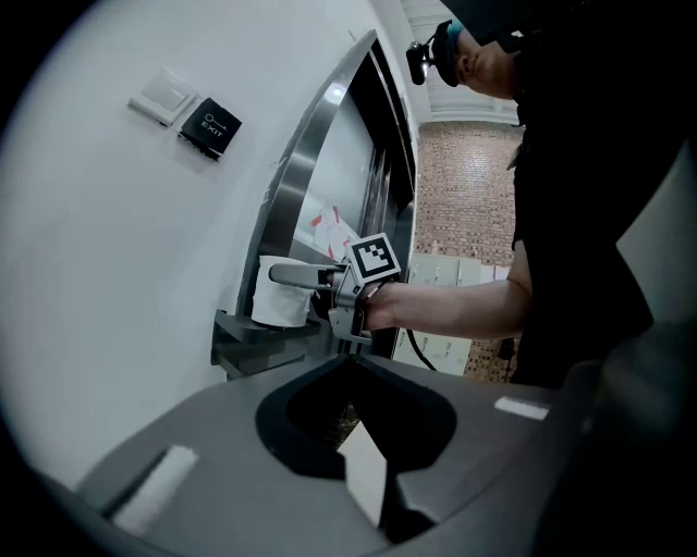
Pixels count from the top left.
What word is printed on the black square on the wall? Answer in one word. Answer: Exit
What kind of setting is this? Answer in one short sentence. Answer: It is an indoor space with a plain white wall beside a metal-framed doorway.
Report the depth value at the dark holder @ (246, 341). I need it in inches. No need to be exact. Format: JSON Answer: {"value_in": 7}
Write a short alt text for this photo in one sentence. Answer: A person with a head-mounted light reaches a hand-held device with a square black-and-white marker towards a white roll by the wall.
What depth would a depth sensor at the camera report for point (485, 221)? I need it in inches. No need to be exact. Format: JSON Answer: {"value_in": 83}
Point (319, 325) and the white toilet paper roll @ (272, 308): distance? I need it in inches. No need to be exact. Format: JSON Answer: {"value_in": 4}
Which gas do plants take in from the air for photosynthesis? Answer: Carbon dioxide
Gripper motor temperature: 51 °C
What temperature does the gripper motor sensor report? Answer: 51 °C
